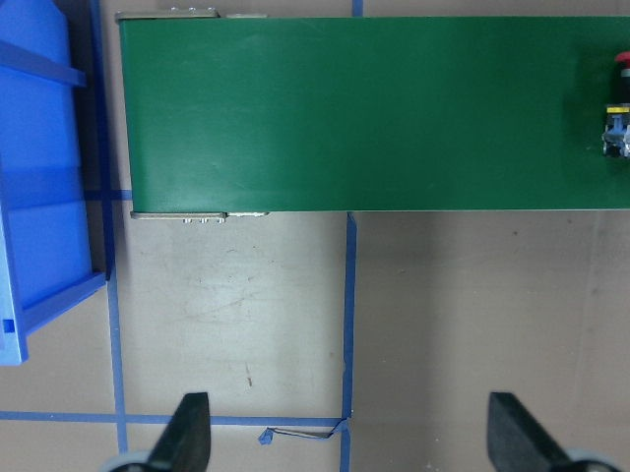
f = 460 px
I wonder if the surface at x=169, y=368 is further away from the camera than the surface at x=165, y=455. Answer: yes
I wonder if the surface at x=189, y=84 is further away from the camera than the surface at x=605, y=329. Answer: no
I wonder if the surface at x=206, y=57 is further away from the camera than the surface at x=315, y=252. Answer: no
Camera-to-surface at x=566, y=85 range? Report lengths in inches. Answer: Roughly 14.0 in from the viewpoint.
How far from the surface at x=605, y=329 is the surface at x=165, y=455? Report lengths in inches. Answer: Just about 19.0 in.
